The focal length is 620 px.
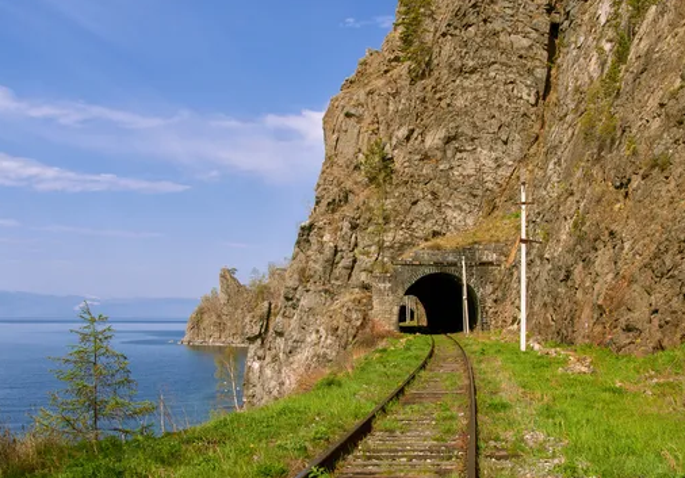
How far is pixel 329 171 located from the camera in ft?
219

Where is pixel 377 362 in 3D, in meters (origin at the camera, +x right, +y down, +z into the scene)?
(1.27, 4.51, 22.60)

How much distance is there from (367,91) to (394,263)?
91.0 ft

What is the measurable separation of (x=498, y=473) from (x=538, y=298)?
25.3m

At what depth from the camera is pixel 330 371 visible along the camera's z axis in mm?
23024

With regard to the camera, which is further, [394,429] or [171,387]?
[171,387]

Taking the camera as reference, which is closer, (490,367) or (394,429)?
(394,429)

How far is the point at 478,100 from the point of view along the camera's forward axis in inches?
2207

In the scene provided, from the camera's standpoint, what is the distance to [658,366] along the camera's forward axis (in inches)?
570

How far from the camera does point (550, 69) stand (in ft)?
182

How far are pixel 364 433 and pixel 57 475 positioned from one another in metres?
4.30

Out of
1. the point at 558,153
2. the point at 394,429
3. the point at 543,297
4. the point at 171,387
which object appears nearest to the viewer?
the point at 394,429

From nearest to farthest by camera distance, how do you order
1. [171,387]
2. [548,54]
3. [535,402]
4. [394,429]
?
[394,429], [535,402], [548,54], [171,387]

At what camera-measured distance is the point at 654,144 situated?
793 inches

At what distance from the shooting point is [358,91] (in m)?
69.7

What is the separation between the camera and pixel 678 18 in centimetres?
2238

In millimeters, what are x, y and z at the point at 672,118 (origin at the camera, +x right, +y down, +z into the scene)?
(10343, -3778, 19287)

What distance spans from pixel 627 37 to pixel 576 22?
20111mm

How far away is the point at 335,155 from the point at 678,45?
1893 inches

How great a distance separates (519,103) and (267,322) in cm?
3443

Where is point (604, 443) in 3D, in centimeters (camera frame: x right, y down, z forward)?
(360, 281, 837)

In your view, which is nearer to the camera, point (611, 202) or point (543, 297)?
point (611, 202)

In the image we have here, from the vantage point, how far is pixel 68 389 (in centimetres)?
1712
